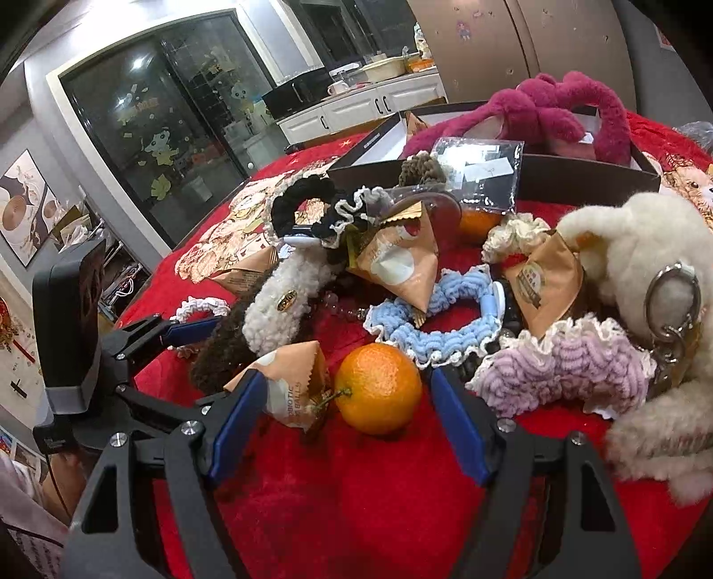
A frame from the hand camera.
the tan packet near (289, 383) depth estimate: 4 inches
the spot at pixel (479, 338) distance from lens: 4 inches
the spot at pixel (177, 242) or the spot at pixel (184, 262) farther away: the spot at pixel (177, 242)
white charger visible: N
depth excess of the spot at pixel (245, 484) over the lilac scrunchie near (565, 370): 2 inches
